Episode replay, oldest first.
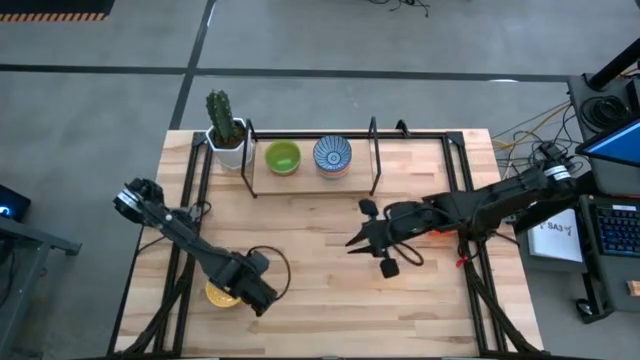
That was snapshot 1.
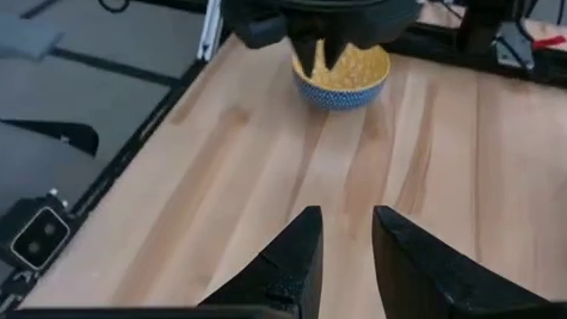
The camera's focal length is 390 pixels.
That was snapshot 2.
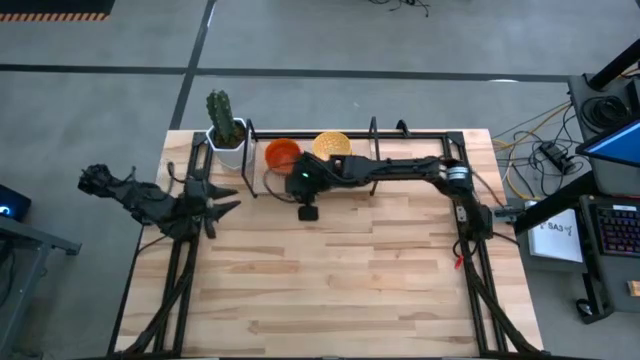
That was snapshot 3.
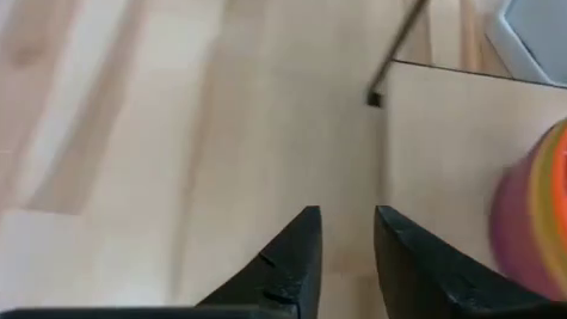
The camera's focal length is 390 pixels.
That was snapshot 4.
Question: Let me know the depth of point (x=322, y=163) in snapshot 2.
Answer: Depth: 43.7 cm.

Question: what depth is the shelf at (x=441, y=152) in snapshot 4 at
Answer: Looks like 20.9 cm.

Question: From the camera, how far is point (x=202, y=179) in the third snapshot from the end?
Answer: Approximately 42.3 cm.

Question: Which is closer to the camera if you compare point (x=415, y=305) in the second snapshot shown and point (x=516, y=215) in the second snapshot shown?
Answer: Looks like point (x=415, y=305) in the second snapshot shown.

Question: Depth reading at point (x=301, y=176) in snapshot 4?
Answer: Estimated at 24.6 cm.

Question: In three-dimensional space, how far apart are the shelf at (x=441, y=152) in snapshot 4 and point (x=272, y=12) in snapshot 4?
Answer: Looks like 16.1 cm.

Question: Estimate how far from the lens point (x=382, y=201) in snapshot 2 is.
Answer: Maybe 40.2 cm.

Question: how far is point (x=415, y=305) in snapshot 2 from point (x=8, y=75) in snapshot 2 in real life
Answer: Around 236.0 cm.

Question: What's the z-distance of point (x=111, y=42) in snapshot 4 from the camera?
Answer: The camera is 26.8 cm from point (x=111, y=42) in snapshot 4.

